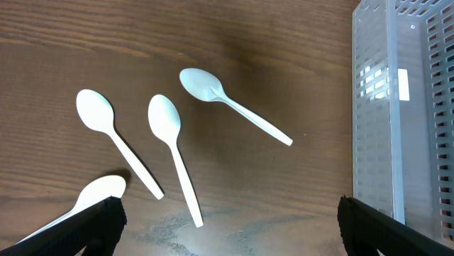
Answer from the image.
### lateral offset of the white spoon at pixel (164, 121) from the gripper fingers? Tell me briefly.
From here, 7.8 centimeters left.

### lateral offset of the white plastic utensil at pixel (95, 109) from the gripper fingers? Tell me briefly.
Roughly 16.5 centimeters left for the white plastic utensil at pixel (95, 109).

### Along the gripper's pointing direction, would the white plastic utensil at pixel (95, 109) lie beyond a 8.1 centimeters advance? (Y/N)
Y

